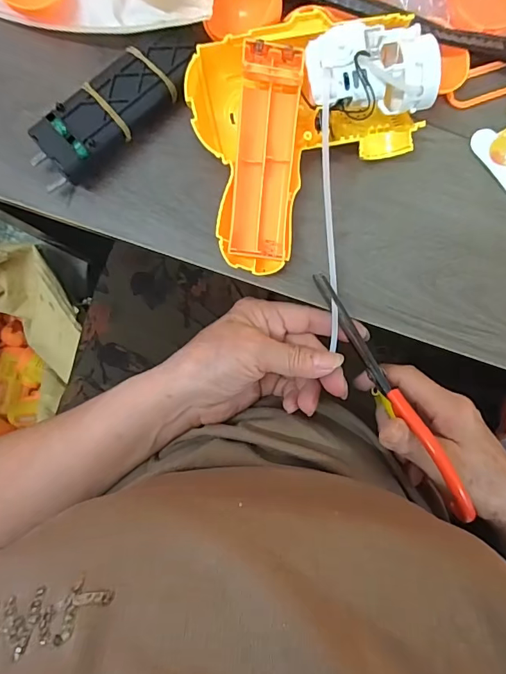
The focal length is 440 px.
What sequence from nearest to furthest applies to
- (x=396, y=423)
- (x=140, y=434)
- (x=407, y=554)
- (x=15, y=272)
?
(x=407, y=554), (x=396, y=423), (x=140, y=434), (x=15, y=272)

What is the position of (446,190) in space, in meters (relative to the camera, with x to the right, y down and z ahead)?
(0.125, -0.094, 0.283)

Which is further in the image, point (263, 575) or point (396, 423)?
point (396, 423)

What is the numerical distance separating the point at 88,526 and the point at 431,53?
28.4 centimetres

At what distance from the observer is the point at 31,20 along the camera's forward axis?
11.01 inches

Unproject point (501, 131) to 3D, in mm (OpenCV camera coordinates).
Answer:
(162, -132, 284)

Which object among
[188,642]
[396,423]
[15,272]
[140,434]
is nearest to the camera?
[188,642]

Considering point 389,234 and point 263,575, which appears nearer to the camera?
point 263,575

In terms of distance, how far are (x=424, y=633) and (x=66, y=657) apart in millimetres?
124

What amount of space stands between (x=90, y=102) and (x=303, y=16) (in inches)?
4.93

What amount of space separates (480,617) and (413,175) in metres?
0.249

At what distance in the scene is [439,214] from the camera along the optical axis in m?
0.283

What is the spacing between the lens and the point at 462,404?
25.4 cm

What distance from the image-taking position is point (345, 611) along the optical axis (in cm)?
15.2

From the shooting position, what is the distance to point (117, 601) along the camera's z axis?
15.1 centimetres

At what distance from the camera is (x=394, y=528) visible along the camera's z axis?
7.32 inches

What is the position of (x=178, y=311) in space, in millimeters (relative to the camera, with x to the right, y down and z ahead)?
(-62, -20, 388)

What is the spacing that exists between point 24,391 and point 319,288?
729mm

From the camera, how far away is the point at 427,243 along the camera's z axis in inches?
11.19

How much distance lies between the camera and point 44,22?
0.281 m

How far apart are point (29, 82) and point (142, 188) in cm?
8.5

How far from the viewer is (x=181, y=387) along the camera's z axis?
0.849 feet

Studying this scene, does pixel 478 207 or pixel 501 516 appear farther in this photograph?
pixel 478 207
